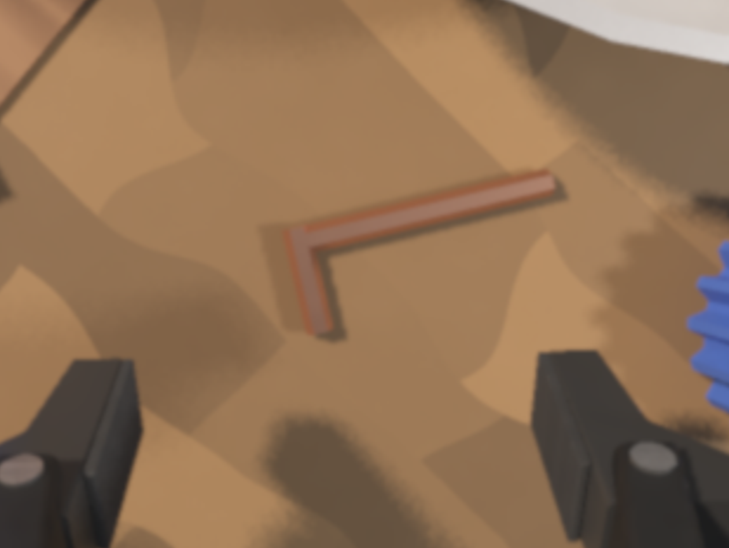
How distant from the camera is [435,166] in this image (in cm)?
15.2

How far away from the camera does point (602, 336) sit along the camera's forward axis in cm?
16.0

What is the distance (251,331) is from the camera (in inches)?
5.92

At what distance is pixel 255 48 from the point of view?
14.6 centimetres

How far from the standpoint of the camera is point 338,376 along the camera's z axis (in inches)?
6.03

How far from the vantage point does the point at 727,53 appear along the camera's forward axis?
10.6 centimetres

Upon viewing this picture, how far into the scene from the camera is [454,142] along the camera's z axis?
0.153m

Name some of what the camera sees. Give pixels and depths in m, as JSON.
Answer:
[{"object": "hex key", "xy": [392, 223], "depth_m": 0.148}]
